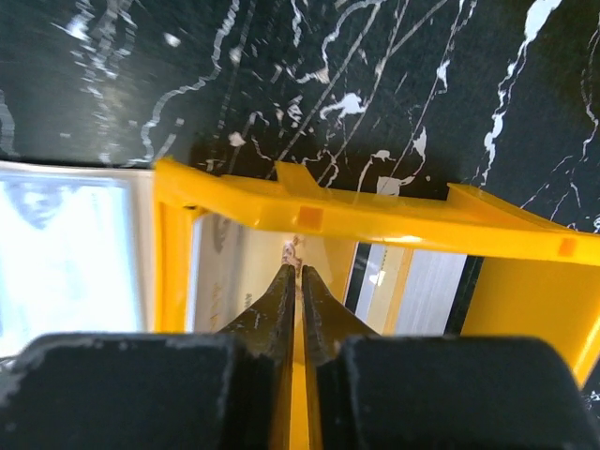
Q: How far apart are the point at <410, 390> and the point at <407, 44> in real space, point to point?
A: approx 0.172 m
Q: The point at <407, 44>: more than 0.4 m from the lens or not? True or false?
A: False.
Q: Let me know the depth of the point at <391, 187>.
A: Around 0.190 m.
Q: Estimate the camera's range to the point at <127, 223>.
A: That's 0.171 m.
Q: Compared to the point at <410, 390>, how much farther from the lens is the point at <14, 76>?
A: About 0.120 m.
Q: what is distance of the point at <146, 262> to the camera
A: Looks like 0.182 m.
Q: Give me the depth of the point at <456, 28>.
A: 0.167 m from the camera.
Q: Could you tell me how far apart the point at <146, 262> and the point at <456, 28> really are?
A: That's roughly 0.185 m.
